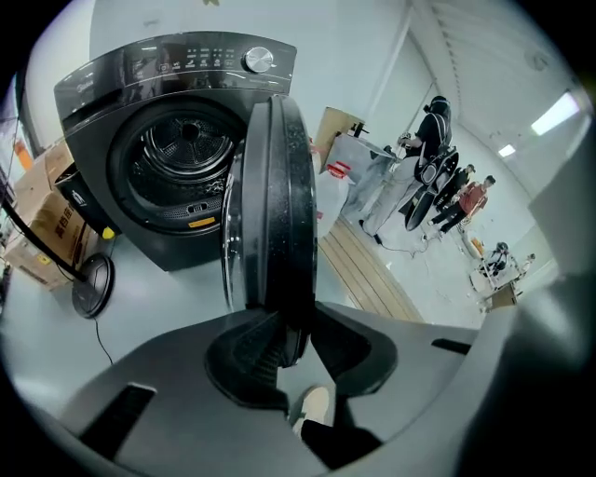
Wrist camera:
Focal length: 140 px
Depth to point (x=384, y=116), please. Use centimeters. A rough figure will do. 130
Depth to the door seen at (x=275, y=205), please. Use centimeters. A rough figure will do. 8
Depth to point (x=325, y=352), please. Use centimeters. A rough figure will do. 8
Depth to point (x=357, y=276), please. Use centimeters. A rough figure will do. 95
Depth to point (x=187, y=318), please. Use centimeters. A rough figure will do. 48
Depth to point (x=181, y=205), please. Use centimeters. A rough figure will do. 43
